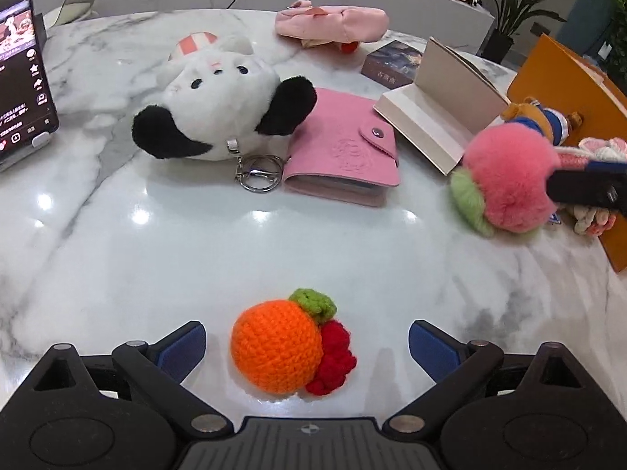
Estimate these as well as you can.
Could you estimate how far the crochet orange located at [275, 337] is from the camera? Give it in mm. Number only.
129
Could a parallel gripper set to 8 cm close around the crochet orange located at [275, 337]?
yes
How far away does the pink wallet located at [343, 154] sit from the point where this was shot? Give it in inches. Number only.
8.6
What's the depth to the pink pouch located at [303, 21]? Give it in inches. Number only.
11.5
